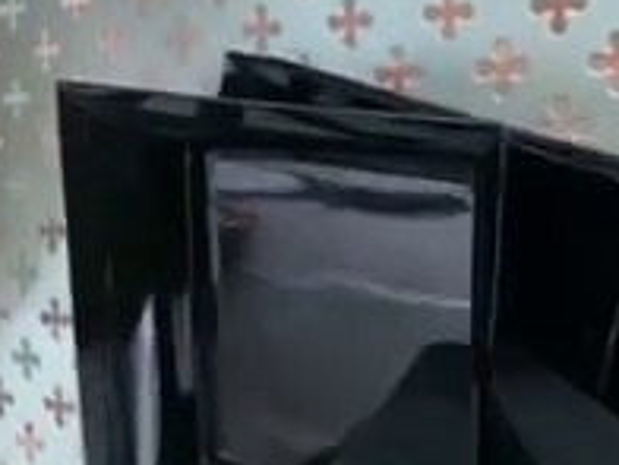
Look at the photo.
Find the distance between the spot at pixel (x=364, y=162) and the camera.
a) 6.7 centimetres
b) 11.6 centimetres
b
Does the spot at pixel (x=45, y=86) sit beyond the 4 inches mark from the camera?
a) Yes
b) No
a
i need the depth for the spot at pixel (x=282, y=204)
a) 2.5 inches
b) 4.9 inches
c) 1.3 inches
b
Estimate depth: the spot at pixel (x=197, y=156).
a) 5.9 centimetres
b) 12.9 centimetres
b
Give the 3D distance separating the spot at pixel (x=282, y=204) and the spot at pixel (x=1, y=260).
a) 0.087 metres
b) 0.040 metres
a
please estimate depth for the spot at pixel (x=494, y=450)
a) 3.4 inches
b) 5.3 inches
a
